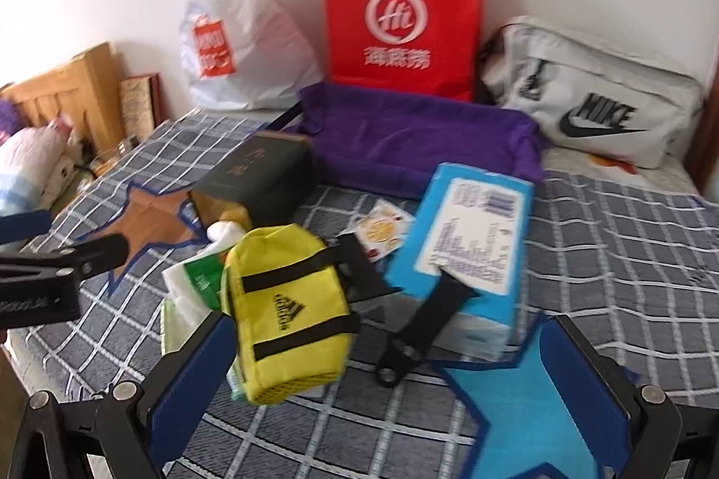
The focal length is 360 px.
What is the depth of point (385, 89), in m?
0.53
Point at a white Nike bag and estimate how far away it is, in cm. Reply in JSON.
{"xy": [595, 97], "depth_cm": 42.4}
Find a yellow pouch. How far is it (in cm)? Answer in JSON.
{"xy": [283, 293], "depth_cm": 21.1}
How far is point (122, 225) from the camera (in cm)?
34.0
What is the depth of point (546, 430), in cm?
19.2
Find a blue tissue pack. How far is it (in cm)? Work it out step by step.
Location: (473, 215)
Edges: (403, 245), (520, 274)
Span in the image = √((520 − 403)² + (274 − 245)²) = 121 px
True span ≈ 8.6 cm
Distance from the camera = focal length × true span / span in the image = 360 × 8.6 / 121 = 25.6 cm
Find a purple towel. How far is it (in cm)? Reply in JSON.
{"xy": [380, 142], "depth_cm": 46.3}
